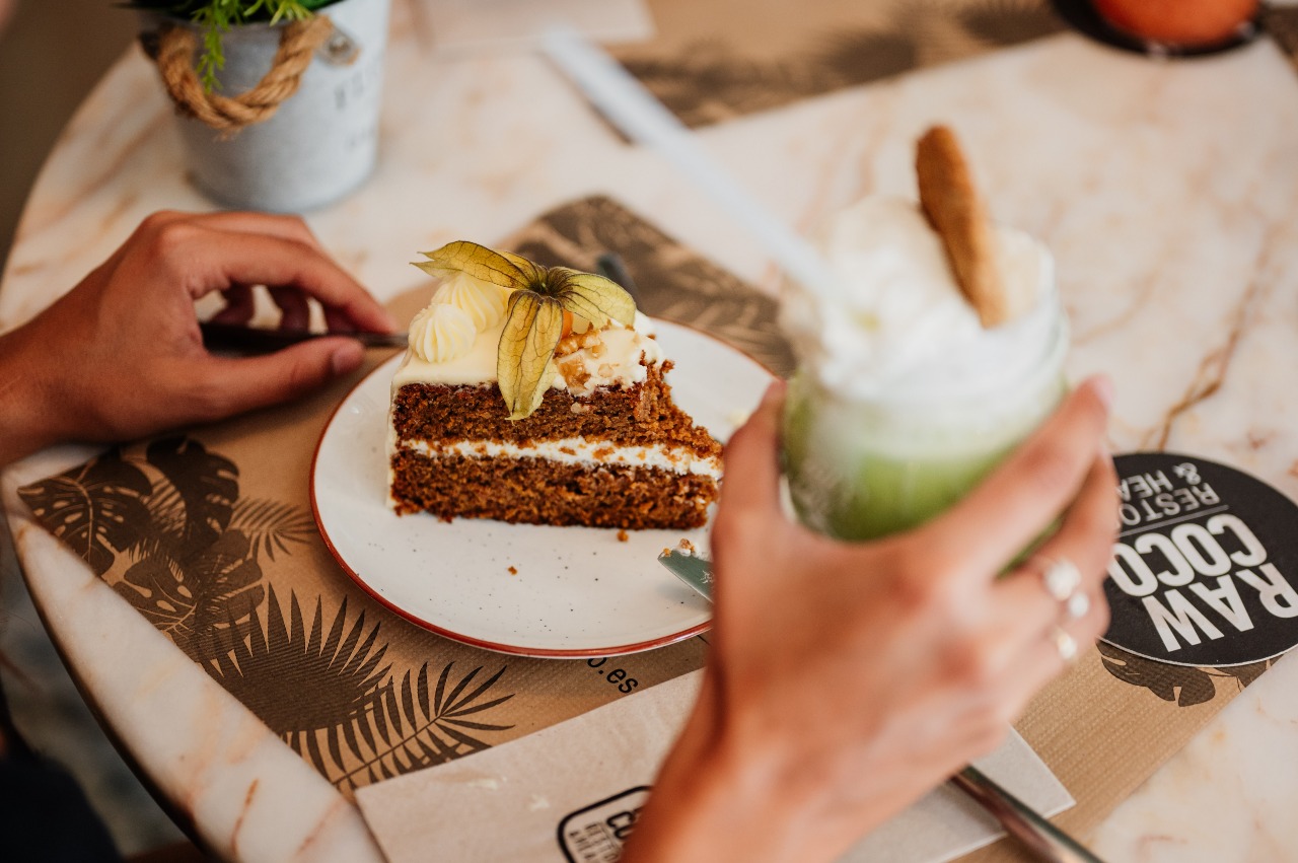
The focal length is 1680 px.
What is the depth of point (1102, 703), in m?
0.642
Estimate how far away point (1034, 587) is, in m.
0.500
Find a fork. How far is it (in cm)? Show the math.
Pixel: (965, 779)
Endpoints: (662, 553), (1098, 861)
Size in the image = sqrt((1098 - 662)^2 + (861 - 553)^2) = 534 px
True size ≈ 18.6 cm
Distance = focal length * true size / size in the image = 1680 * 18.6 / 534 = 58.5 cm
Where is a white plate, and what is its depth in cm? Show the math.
Pixel: (546, 560)
Endpoints: (335, 552), (705, 528)
Size in the image = sqrt((705 - 335)^2 + (552 - 528)^2) = 371 px
True size ≈ 15.5 cm
Distance = focal length * true size / size in the image = 1680 * 15.5 / 371 = 70.2 cm
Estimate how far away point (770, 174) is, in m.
0.948
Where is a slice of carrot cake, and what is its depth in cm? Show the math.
Pixel: (542, 403)
Endpoints: (412, 333), (715, 496)
Size in the image = sqrt((715 - 412)^2 + (496 - 333)^2) = 344 px
True size ≈ 15.0 cm
Distance = focal length * true size / size in the image = 1680 * 15.0 / 344 = 73.3 cm
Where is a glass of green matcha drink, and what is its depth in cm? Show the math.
Pixel: (912, 371)
Endpoints: (836, 534), (992, 228)
Size in the image = sqrt((992 - 836)^2 + (534 - 228)^2) = 343 px
True size ≈ 10.5 cm
Distance = focal length * true size / size in the image = 1680 * 10.5 / 343 = 51.4 cm
